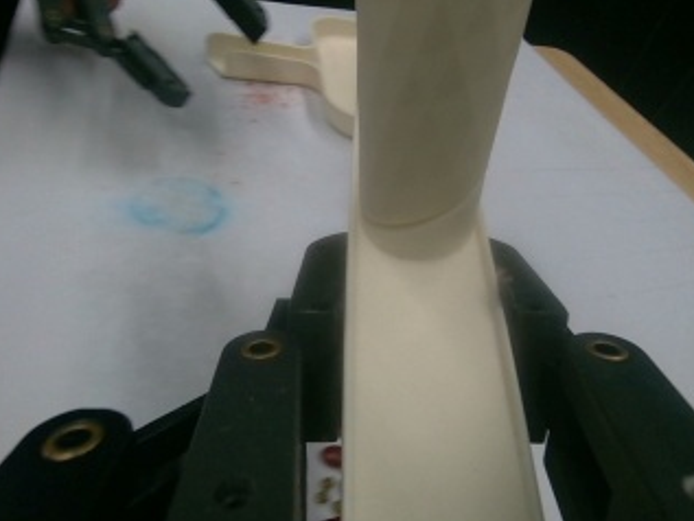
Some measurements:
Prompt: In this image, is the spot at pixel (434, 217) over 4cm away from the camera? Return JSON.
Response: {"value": true}

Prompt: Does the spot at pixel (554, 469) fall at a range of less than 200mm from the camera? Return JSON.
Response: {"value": true}

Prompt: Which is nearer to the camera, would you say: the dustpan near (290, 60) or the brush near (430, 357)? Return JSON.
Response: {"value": "brush"}

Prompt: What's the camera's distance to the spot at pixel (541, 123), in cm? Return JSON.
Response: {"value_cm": 41.4}

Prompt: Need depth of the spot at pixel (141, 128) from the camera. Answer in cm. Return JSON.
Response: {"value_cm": 30.3}

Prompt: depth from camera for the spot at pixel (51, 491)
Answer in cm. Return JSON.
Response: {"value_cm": 5.2}

